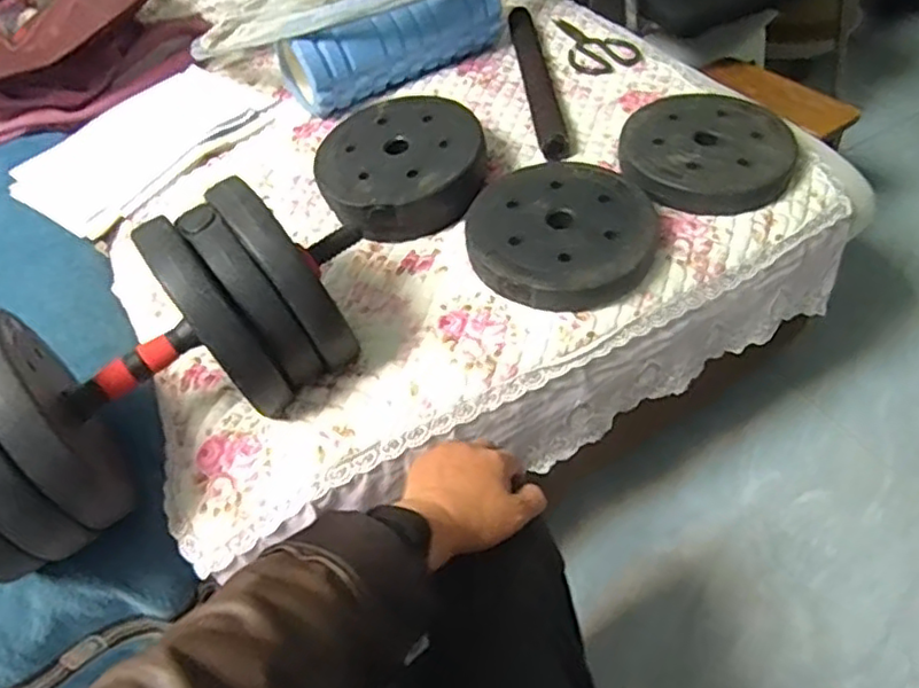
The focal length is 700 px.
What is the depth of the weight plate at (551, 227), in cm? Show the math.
Endpoints: (464, 234), (661, 234)
Actual size ≈ 22.6 cm
Size in pixels = 661 − 464 = 197 px
Depth = focal length × actual size / size in pixels = 700 × 22.6 / 197 = 80.3 cm
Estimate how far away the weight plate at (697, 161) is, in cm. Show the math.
Endpoints: (618, 151), (799, 151)
Actual size ≈ 23.1 cm
Size in pixels = 799 − 618 = 181 px
Depth = focal length × actual size / size in pixels = 700 × 23.1 / 181 = 89.3 cm
